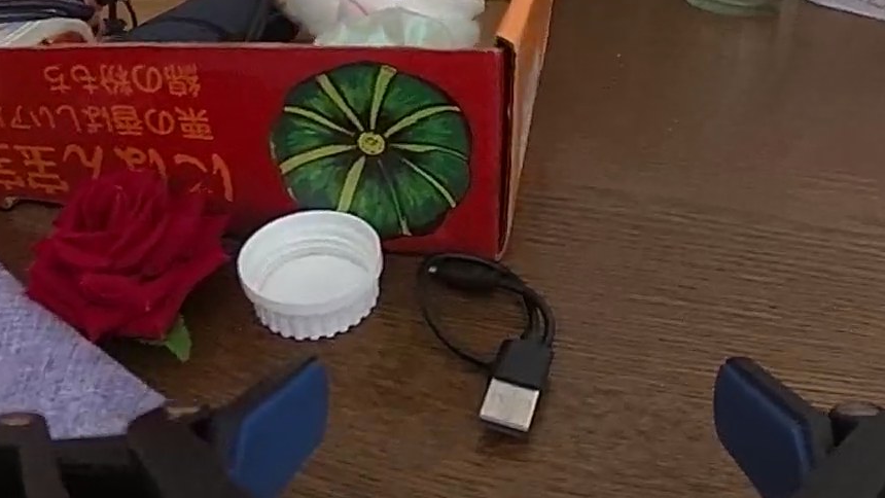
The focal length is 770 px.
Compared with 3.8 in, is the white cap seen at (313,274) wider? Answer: No
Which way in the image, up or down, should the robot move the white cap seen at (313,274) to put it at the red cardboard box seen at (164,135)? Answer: up
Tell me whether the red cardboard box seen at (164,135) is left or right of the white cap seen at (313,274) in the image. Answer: left
